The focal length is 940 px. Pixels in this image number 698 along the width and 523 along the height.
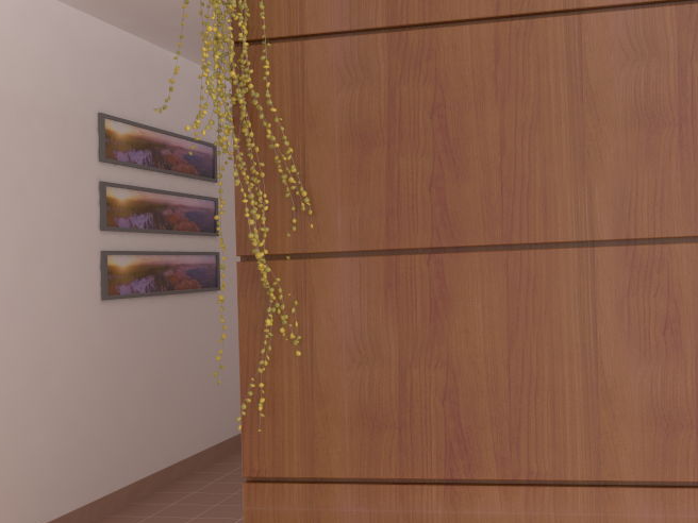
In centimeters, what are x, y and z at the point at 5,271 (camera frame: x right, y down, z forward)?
(-145, 4, 411)

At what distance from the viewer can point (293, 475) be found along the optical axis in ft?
5.65

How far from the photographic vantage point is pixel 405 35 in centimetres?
166

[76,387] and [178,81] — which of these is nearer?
[76,387]

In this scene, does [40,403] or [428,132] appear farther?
[40,403]

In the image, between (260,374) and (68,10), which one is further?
(68,10)

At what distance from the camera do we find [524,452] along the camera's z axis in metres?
1.61

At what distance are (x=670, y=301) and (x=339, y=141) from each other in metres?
0.64

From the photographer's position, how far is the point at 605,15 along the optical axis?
1.56 m

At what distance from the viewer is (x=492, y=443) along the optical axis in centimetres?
162

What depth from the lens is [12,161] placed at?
13.7 feet

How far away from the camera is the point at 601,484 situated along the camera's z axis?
1.59 meters

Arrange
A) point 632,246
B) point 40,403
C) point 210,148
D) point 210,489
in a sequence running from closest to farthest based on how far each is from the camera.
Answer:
1. point 632,246
2. point 40,403
3. point 210,489
4. point 210,148

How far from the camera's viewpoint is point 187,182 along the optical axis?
19.0 feet

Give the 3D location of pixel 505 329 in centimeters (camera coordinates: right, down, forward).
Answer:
(27, 12, 161)

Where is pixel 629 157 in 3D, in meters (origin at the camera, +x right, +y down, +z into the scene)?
(0.47, -0.17, 1.55)

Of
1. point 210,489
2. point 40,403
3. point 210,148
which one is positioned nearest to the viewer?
point 40,403

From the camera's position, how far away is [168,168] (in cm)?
554

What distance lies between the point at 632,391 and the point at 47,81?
358 centimetres

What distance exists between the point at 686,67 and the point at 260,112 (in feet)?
2.42

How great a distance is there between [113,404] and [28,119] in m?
1.52

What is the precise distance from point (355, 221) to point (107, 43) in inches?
144

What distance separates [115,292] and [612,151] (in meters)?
3.78
